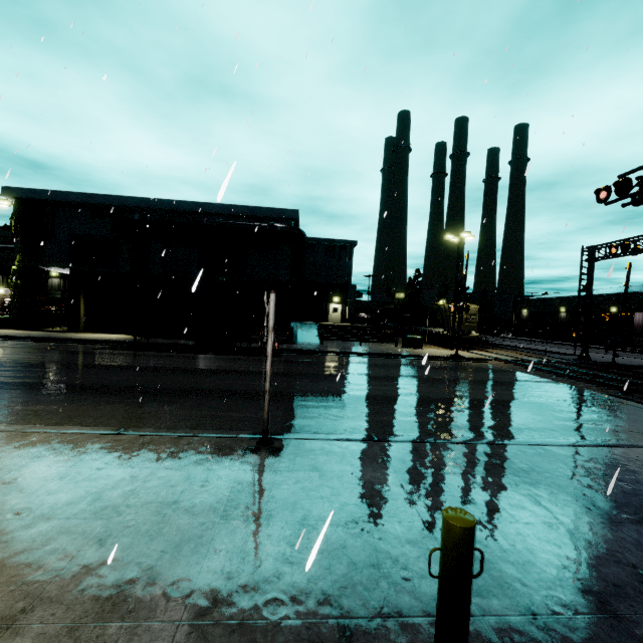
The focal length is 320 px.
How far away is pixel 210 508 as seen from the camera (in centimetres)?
402

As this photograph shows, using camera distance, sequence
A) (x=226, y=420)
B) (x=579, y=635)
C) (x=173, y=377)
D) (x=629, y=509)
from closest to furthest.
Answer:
(x=579, y=635)
(x=629, y=509)
(x=226, y=420)
(x=173, y=377)

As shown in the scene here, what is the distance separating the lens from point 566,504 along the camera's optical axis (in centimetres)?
456

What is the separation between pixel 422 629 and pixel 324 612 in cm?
81

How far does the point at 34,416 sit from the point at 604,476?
11.8m

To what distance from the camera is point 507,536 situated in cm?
382

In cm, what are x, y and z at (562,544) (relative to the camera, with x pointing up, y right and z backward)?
(-258, 279, -373)

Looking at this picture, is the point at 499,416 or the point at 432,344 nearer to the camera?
the point at 499,416

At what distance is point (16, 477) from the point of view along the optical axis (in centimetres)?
447

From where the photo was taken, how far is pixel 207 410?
8703 mm

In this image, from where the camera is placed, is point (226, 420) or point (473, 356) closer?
point (226, 420)

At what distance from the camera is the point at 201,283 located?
85.4ft

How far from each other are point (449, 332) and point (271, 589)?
1159 inches

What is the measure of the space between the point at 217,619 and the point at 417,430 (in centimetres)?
635

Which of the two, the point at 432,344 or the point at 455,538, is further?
the point at 432,344

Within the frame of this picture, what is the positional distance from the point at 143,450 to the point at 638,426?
42.6 ft

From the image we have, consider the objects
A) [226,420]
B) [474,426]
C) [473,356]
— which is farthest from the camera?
[473,356]

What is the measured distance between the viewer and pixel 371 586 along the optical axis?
3.00 metres

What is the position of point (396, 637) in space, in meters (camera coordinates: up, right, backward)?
(-2.49, 0.59, -2.53)

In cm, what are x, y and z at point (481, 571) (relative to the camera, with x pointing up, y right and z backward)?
(-170, 109, -219)

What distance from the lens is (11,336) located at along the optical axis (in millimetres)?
20594

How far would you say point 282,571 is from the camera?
10.2ft

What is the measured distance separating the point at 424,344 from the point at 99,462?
32272 millimetres
